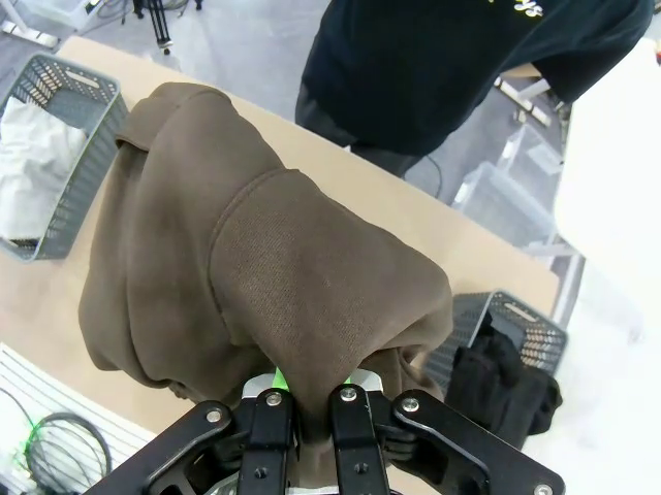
- Work out how far the spot at 450,191 is from the camera's viewpoint.
A: 6 feet B: 9 feet C: 15 feet
- A: 6 feet
- Work out how far the spot at 514,203 is from the camera's viewpoint.
A: 10 feet B: 6 feet C: 18 feet
- B: 6 feet
- Work out how far the spot at 221,60 is from the camera's viewpoint.
A: 8 feet B: 5 feet
- B: 5 feet
